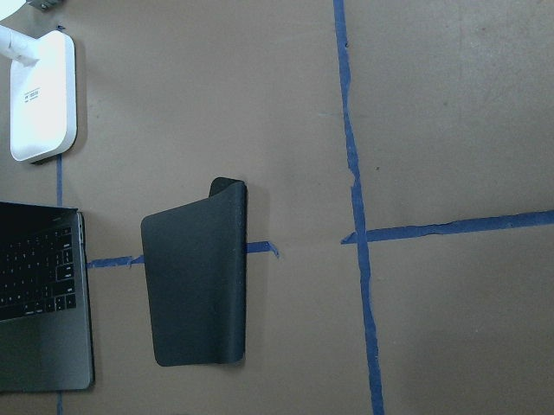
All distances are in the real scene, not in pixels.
- point 537,226 / point 524,294 distance: 5.1 centimeters
- distance to point 9,86 minus distance to point 374,251: 26.1 centimeters
- range to point 516,150: 30.4 centimeters
